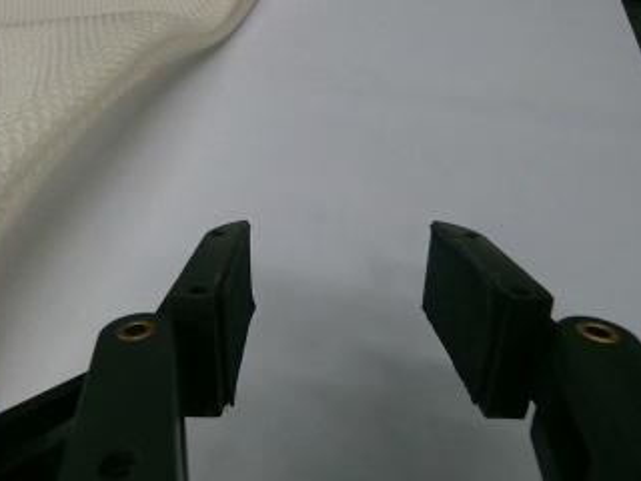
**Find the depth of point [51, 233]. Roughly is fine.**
approximately 16 centimetres

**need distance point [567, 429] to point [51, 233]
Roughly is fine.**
approximately 17 centimetres

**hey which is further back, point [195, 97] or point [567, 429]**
point [195, 97]

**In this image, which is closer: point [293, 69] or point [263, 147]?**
point [263, 147]

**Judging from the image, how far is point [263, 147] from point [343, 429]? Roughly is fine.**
approximately 11 centimetres

